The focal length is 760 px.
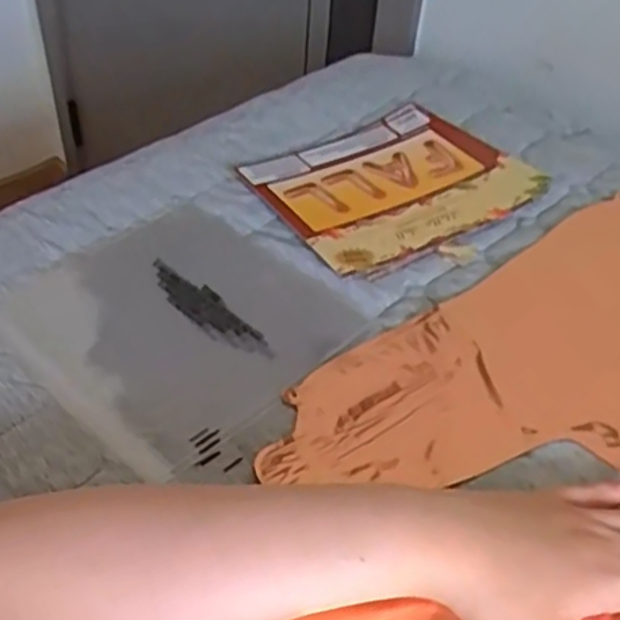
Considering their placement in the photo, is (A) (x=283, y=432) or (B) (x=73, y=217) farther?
(B) (x=73, y=217)

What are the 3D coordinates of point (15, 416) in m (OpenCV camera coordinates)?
(-0.184, 0.065, 0.456)

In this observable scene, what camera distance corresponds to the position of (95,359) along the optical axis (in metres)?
0.50

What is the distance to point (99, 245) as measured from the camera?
581 millimetres

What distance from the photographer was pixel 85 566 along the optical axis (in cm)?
33.3

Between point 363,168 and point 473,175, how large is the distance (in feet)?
0.29

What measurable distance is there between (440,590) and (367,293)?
0.25 m

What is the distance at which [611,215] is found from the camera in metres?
0.65

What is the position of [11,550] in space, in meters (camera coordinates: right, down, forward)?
(-0.139, 0.111, 0.333)

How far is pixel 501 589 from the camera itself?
0.36m

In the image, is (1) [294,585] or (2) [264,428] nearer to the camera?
(1) [294,585]

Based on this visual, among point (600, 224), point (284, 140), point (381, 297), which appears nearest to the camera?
point (381, 297)

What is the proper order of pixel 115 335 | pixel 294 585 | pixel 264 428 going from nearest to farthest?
1. pixel 294 585
2. pixel 264 428
3. pixel 115 335

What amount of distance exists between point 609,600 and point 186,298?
32.7 centimetres

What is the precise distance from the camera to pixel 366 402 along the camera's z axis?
482 millimetres

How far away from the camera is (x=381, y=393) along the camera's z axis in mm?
488

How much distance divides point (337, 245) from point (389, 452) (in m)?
0.19

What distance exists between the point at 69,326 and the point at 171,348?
7.3 cm

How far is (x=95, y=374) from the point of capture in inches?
19.24

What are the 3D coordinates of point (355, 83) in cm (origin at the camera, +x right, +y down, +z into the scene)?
(4.1, -21.9, 79.0)

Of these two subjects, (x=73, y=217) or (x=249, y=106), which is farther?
(x=249, y=106)

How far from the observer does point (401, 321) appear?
1.790 feet

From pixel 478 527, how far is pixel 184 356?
0.23m
